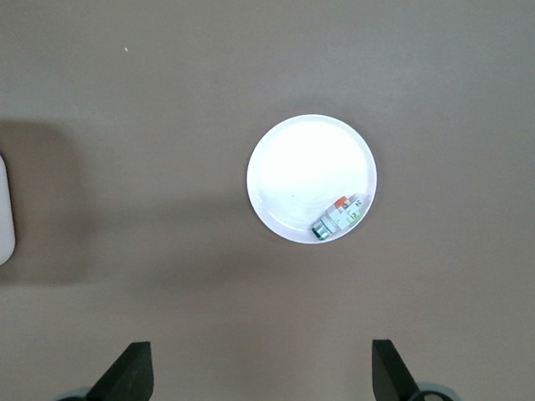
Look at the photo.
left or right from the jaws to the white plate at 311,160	Right
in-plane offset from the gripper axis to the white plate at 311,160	Right 2.0 inches, up 3.5 inches
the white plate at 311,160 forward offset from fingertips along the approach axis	15.5 inches
